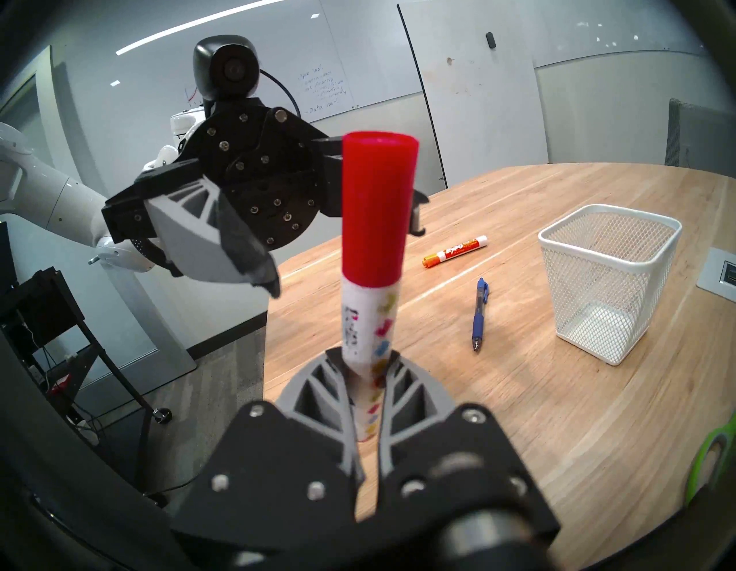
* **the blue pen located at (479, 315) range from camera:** 316 mm.
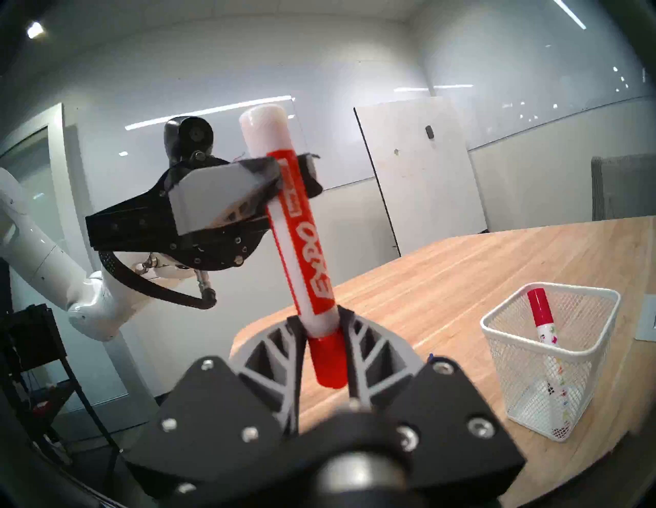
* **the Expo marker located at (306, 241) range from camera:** 95 mm.
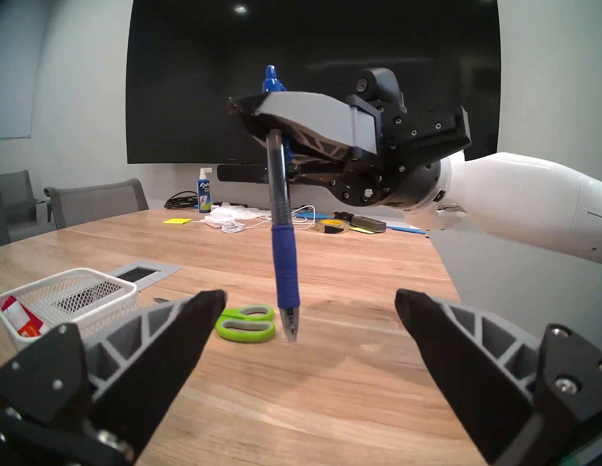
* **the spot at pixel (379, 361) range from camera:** 278 mm.
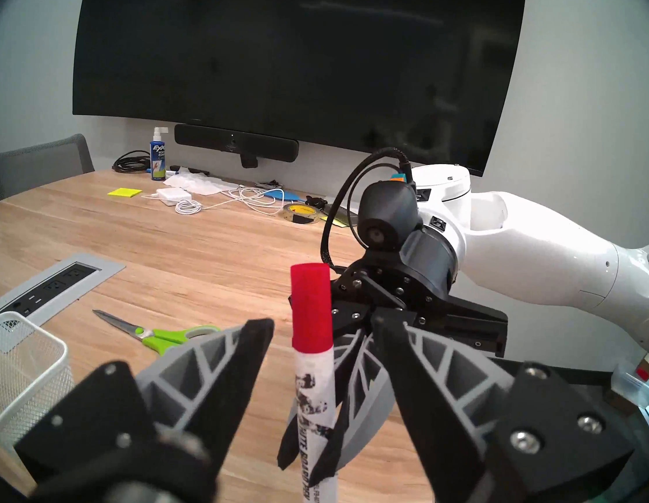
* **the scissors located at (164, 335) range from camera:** 331 mm.
